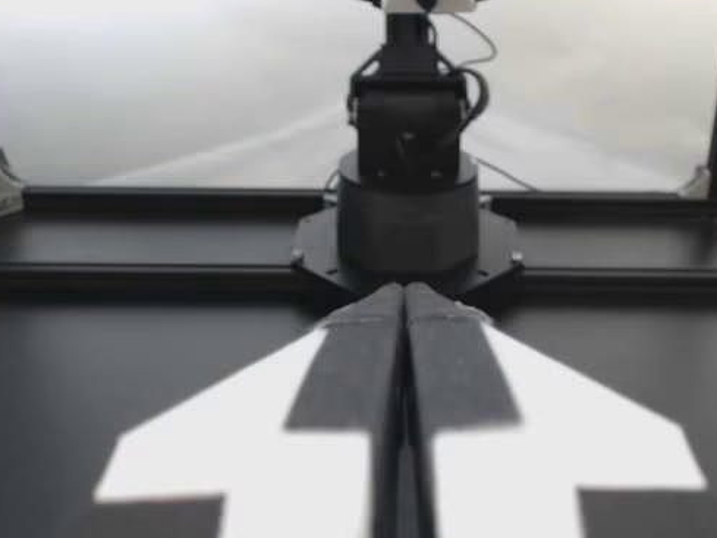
Tell me if the spot at pixel column 81, row 5 is nearer to the camera than 130 cm.
Yes
Tell me if the spot at pixel column 628, row 106 is nearer to the camera than 190 cm.
Yes
Tell me if the spot at pixel column 30, row 468 is nearer to the camera than 30 cm.
No
Tell me if the spot at pixel column 430, row 160 is nearer to the camera than 31 cm.
No
Tell me if the spot at pixel column 283, row 28 is nearer to the camera than 60 cm.
No
